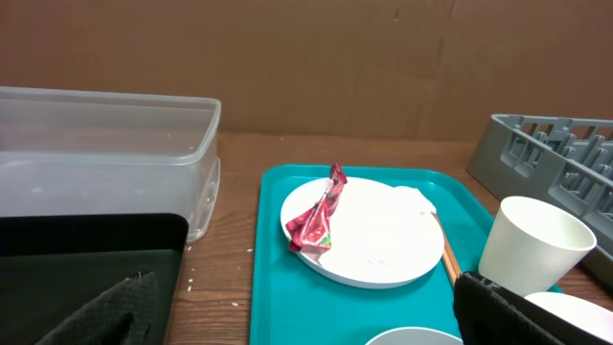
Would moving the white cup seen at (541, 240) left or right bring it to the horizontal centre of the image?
left
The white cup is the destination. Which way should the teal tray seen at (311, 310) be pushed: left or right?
right
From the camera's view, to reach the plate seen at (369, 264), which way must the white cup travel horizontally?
left
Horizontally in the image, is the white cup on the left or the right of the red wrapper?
right
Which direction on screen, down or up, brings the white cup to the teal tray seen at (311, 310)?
down
